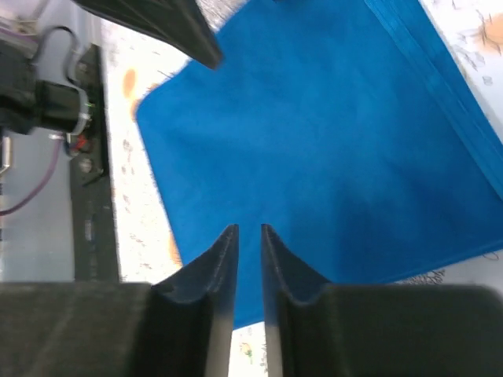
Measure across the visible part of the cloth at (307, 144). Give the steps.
True size ≈ 25.9 cm
Opposite edges: (159, 190), (472, 95)
Size in pixels = √((472 - 159)² + (190 - 95)²) = 327 px
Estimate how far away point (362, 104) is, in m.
0.194
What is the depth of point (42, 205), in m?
0.541
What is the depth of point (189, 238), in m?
0.281
